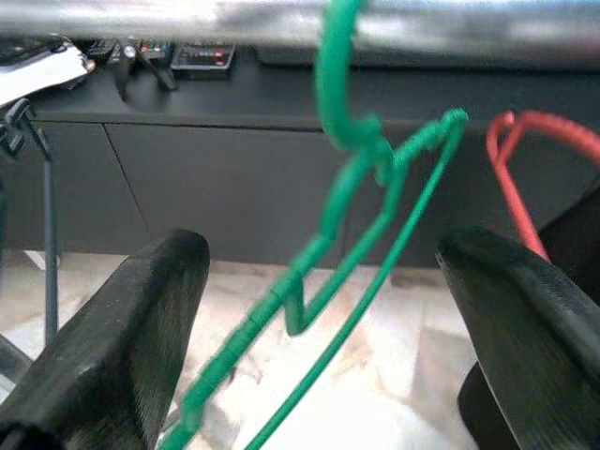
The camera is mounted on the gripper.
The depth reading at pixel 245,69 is 0.62 meters.
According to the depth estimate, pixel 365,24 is 0.09 meters from the camera.
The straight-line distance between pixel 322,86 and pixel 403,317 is 0.91 meters.
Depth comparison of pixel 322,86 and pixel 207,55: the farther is pixel 207,55.
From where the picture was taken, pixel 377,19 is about 0.09 meters away.
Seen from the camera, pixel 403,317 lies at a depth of 0.93 meters.
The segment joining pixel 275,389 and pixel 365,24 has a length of 0.83 meters.
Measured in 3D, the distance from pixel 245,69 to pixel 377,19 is 0.58 meters.
